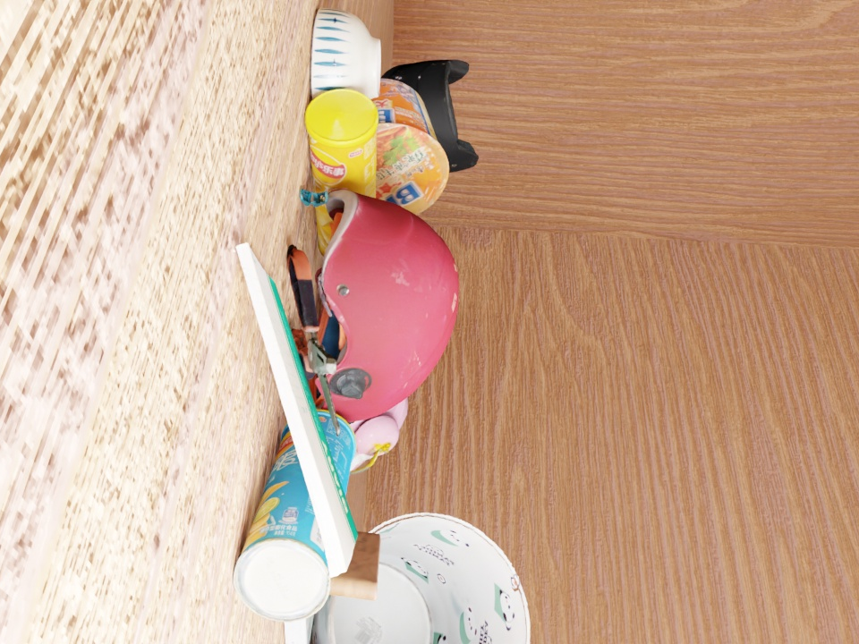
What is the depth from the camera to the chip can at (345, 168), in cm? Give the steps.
Edges: (310, 100), (326, 248)
Physical size across the view ~ 15.9 cm
Size in the image = sqrt((326 - 310)**2 + (248 - 100)**2) = 149 px
Focal length ~ 820 px
Distance from the camera = focal length * physical size / size in the image = 820 * 15.9 / 149 = 87.5 cm
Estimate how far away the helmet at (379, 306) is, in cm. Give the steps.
Edges: (353, 191), (353, 422)
Physical size across the view ~ 22.9 cm
Size in the image = 422 - 191 = 231 px
Distance from the camera = focal length * physical size / size in the image = 820 * 22.9 / 231 = 81.3 cm
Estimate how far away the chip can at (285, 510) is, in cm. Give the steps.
Edges: (338, 417), (271, 619)
Physical size across the view ~ 17.4 cm
Size in the image = sqrt((338 - 271)**2 + (619 - 417)**2) = 213 px
Distance from the camera = focal length * physical size / size in the image = 820 * 17.4 / 213 = 67.0 cm
